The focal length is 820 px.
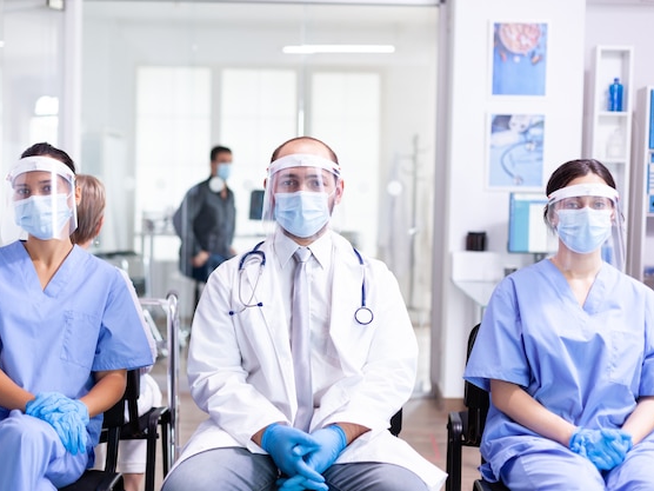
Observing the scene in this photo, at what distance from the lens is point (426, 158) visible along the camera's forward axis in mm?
4846

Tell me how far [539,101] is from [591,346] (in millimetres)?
2646

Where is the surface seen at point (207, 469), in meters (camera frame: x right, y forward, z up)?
(-0.27, 1.83, -0.50)

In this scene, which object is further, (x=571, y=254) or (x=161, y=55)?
(x=161, y=55)

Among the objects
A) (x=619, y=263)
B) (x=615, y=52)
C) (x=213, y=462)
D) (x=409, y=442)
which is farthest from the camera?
(x=615, y=52)

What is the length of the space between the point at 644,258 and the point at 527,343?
120 inches

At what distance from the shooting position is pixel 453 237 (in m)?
4.49

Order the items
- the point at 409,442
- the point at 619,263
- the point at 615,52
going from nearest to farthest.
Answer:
1. the point at 619,263
2. the point at 409,442
3. the point at 615,52

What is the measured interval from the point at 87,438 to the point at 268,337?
0.49 m

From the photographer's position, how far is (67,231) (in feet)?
7.10

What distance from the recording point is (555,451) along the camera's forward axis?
6.28 feet

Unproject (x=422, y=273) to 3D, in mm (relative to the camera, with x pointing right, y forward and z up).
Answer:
(568, 4892, -167)

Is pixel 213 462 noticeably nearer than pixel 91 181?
Yes

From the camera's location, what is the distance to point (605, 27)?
16.1ft

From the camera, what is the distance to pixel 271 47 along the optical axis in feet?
16.0

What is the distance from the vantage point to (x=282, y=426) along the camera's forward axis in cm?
190

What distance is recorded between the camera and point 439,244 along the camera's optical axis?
15.9 ft

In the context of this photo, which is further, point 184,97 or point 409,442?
point 184,97

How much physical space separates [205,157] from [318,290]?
9.70 feet

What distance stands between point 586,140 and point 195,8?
7.85 ft

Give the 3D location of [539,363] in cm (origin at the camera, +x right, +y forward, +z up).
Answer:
(53, 206, -29)

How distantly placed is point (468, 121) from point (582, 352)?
8.43 ft

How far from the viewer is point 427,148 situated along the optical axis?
4842 mm
